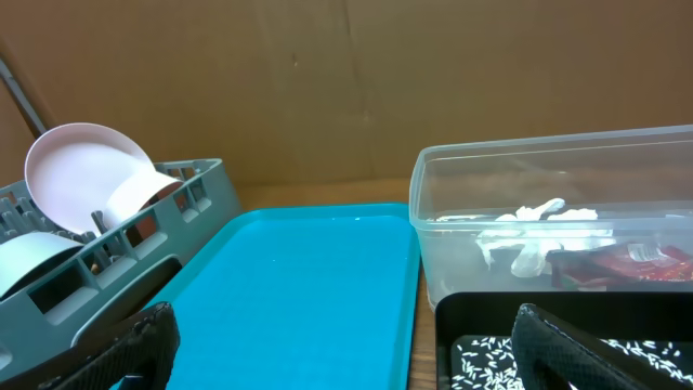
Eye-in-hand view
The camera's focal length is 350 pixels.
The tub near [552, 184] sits 0.426 metres from the camera.
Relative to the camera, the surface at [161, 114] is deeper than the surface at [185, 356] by 0.385 metres.
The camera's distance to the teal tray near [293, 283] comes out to 0.415 metres.
